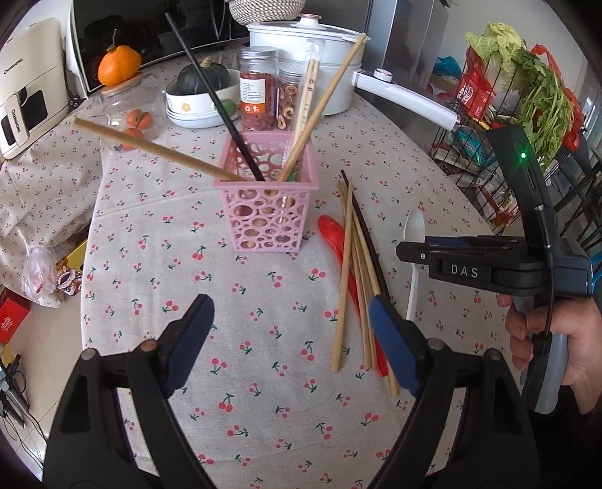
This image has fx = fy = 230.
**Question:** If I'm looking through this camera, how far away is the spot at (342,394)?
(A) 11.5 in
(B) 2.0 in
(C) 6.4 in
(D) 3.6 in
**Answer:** (C) 6.4 in

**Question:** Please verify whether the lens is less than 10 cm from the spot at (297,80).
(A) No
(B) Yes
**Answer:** (A) No

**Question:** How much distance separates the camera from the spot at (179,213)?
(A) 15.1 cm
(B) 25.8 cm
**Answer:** (B) 25.8 cm

